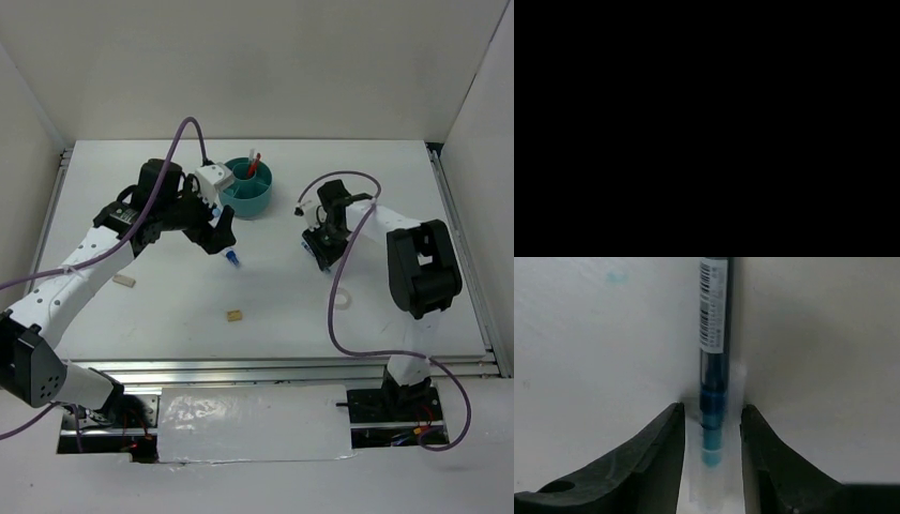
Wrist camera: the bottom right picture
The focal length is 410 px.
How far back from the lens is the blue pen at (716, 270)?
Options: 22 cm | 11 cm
11 cm
